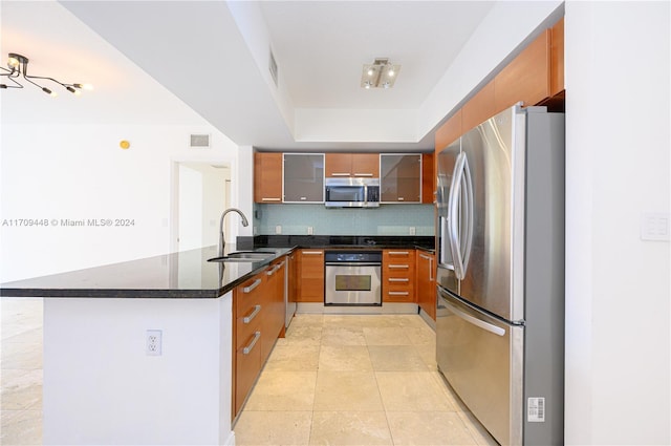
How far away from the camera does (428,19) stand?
2.19 m

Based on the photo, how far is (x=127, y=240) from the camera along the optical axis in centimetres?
462

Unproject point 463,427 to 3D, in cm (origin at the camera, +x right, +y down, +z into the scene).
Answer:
(74, 118, 179)

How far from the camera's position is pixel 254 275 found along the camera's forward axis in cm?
191

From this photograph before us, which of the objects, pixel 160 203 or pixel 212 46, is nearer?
pixel 212 46

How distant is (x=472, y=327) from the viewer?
1.81 m

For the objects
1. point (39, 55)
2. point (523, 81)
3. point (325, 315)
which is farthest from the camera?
point (325, 315)

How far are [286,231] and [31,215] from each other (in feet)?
12.4

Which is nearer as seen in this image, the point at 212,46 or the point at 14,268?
the point at 212,46

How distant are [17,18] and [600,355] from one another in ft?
13.0

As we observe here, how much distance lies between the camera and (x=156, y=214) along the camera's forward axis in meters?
4.59

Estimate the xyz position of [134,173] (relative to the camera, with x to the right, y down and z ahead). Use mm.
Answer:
(-2983, -732, 4602)

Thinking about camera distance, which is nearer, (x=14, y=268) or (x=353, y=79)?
(x=353, y=79)

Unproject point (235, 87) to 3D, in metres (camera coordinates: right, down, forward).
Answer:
(-0.75, -1.02, 2.33)

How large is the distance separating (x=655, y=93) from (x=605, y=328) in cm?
100

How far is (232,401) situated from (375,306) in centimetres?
273

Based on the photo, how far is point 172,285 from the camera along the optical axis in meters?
1.33

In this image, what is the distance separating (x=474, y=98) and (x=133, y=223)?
4.73 m

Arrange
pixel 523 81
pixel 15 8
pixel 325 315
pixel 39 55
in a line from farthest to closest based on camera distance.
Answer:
1. pixel 325 315
2. pixel 39 55
3. pixel 15 8
4. pixel 523 81

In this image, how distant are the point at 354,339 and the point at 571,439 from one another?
2.04 meters

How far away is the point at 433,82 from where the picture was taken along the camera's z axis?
3195mm

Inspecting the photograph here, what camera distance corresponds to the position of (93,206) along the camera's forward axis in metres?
4.61

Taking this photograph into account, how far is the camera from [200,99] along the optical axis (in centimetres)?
256
